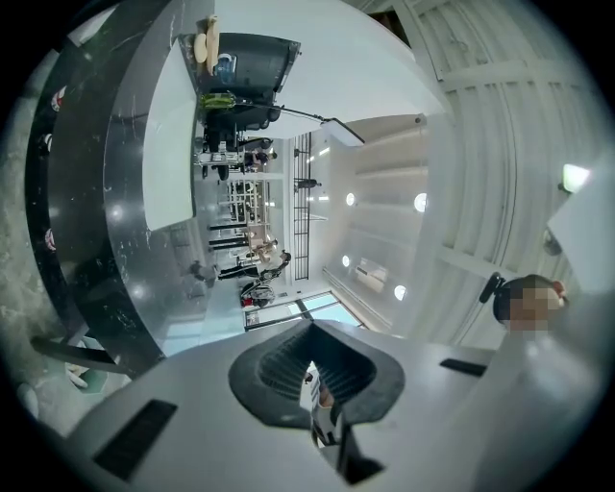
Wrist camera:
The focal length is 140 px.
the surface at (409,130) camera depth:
3.67 metres
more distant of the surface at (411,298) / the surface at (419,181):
the surface at (419,181)
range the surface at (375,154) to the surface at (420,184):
2.40 metres
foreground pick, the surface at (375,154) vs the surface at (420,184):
the surface at (420,184)
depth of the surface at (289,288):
6.86 metres
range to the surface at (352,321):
5.46 metres
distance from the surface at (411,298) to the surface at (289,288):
5.90 metres
